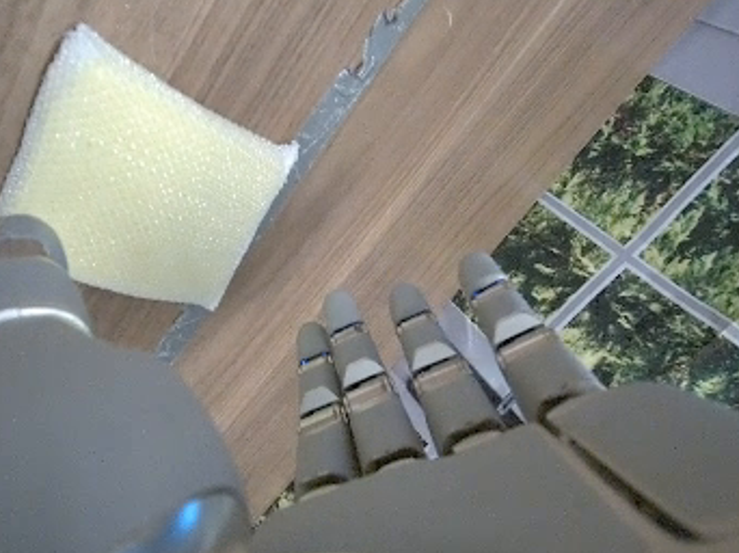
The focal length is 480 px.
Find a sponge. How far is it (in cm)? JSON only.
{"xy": [143, 193], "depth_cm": 17.2}
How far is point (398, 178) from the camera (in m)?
0.28
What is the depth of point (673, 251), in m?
0.36
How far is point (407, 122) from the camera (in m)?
0.26
